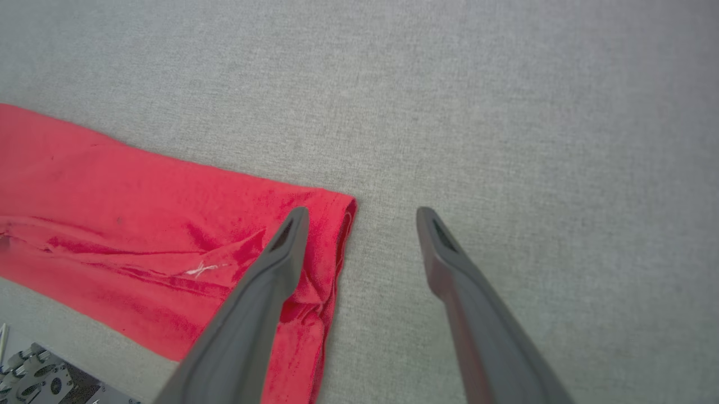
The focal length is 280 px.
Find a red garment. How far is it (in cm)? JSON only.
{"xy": [138, 229], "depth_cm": 19.3}
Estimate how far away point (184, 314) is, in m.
0.174
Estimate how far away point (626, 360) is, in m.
0.135
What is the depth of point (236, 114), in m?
0.206
